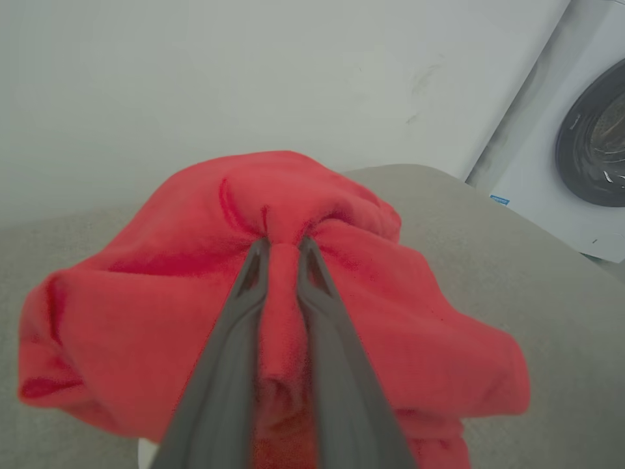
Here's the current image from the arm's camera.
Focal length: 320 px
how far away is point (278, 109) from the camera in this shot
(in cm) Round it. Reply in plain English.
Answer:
Point (278, 109) sits 49 centimeters from the camera.
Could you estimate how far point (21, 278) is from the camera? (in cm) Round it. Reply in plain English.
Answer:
Looking through the camera, point (21, 278) is about 23 centimeters away.
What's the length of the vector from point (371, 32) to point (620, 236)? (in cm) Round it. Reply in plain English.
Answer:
Going straight from point (371, 32) to point (620, 236) covers 107 centimeters.
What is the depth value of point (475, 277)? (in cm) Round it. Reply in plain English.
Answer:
From the lens, point (475, 277) is about 36 centimeters away.
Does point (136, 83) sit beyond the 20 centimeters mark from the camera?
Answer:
Yes
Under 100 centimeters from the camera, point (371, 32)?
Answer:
Yes
